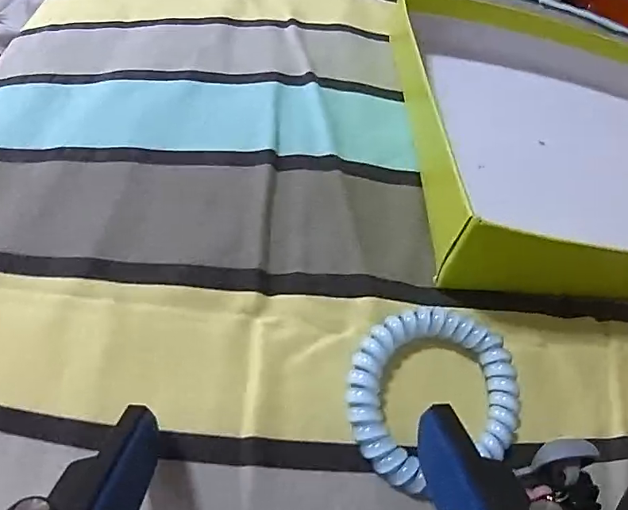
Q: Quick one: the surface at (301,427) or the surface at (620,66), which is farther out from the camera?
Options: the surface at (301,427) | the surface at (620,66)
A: the surface at (620,66)
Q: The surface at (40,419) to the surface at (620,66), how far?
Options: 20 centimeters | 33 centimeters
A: 33 centimeters
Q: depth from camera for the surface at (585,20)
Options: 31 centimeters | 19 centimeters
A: 31 centimeters
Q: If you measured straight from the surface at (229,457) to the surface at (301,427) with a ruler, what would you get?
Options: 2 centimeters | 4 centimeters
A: 2 centimeters
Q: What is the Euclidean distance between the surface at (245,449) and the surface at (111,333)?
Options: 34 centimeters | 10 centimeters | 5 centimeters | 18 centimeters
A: 5 centimeters
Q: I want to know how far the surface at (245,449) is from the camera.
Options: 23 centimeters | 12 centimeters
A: 12 centimeters
